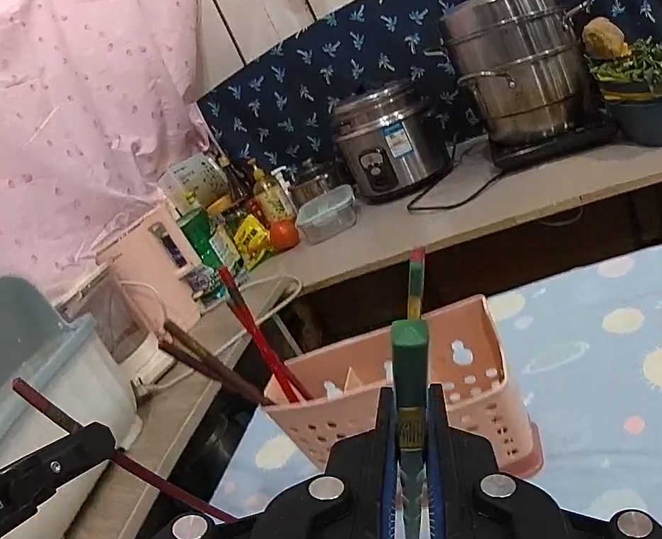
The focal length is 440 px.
Query: Camera distance of the green chopstick at (409,377)? Use a full sentence.
Result: Along the camera's viewing axis, the green chopstick at (409,377) is 91 mm out.
Query: From where this photo was taken, how far away is the point at (504,3)? Use a full sentence.
Result: Seen from the camera, the point at (504,3) lies at a depth of 688 mm.
Query: distance from the point at (275,519) to the green chopstick at (409,377)? Use a full sentence.
Result: The straight-line distance between the point at (275,519) and the green chopstick at (409,377) is 41 mm.
Query: From where this photo was taken, how far away is the point at (484,189)? Use a full sentence.
Result: The depth of the point at (484,189) is 834 mm.
